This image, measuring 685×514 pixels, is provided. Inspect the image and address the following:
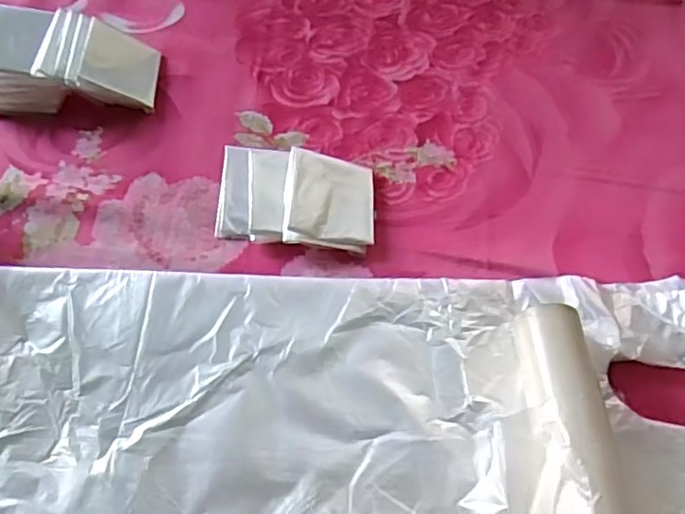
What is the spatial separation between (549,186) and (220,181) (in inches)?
9.87

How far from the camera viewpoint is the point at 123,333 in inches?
14.81

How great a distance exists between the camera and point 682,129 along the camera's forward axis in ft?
1.729

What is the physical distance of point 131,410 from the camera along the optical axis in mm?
348

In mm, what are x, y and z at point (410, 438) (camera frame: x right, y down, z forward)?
(38, 102, 350)

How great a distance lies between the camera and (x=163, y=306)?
38.8 cm

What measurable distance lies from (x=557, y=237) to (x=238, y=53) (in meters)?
0.316

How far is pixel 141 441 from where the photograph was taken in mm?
338

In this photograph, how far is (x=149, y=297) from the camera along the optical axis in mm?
391

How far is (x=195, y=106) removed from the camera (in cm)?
51.1

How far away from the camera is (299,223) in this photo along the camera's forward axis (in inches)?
16.76

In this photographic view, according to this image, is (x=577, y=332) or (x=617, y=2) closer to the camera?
(x=577, y=332)

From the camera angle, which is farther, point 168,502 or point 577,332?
point 577,332

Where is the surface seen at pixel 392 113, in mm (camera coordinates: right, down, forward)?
(42, -121, 524)

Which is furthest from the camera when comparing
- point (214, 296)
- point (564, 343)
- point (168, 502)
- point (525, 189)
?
point (525, 189)

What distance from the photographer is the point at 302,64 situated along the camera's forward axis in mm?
554

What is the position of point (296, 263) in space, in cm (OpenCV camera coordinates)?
(-3.2, 0.5, 42.5)

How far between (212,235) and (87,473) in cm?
17.7

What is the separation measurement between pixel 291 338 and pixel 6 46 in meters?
0.339

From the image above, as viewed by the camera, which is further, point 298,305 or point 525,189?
point 525,189

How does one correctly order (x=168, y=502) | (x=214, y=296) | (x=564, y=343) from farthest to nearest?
(x=214, y=296) → (x=564, y=343) → (x=168, y=502)

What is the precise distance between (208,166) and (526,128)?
262 mm

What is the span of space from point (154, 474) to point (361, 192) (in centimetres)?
23.7
